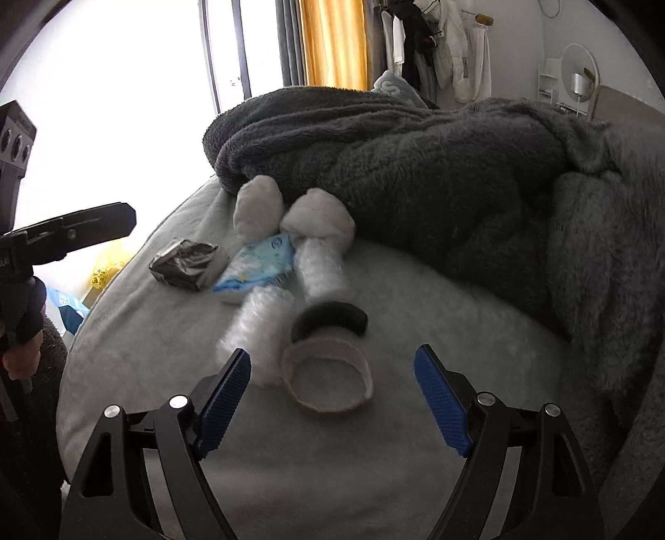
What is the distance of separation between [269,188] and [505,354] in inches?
9.75

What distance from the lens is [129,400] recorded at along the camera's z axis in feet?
0.403

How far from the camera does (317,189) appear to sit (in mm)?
223

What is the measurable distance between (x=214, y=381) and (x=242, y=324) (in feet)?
0.239

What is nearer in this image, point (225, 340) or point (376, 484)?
point (376, 484)

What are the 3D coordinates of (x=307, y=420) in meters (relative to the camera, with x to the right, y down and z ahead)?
(-0.014, 0.077, 0.125)

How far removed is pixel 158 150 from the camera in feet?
3.958

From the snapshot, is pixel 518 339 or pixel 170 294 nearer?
pixel 518 339

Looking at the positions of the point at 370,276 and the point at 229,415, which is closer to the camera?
the point at 229,415

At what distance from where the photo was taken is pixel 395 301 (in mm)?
192

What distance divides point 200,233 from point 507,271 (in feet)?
1.052

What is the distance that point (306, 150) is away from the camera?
24.0 cm

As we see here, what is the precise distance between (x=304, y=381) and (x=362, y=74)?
1.999m

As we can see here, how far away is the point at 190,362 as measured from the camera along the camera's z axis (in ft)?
0.496

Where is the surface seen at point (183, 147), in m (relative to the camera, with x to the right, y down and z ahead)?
(-1.101, -0.981, 1.473)

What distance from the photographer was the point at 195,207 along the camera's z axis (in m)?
0.352

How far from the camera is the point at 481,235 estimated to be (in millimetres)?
178

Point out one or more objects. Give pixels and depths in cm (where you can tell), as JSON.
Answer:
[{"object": "beige cardboard ring", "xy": [328, 378]}, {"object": "black ring", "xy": [331, 319]}, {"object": "wrapper", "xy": [187, 266], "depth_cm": 20.6}]
